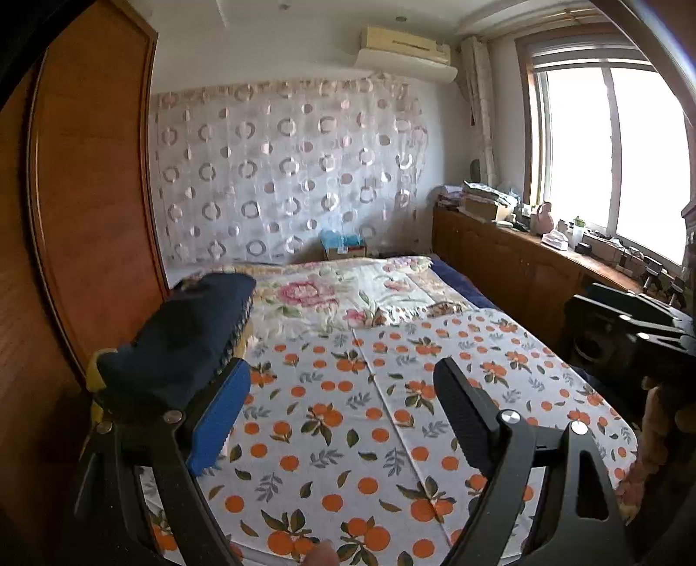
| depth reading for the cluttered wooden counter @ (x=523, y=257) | 1.34 metres |
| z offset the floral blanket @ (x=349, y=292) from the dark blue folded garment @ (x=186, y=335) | 0.90 metres |
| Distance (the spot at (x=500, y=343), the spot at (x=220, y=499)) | 0.49 metres |
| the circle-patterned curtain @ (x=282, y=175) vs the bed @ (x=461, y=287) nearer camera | The bed |
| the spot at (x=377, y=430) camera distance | 0.29 metres |
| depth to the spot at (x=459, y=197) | 1.91 metres |
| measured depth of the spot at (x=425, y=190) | 2.12 metres |
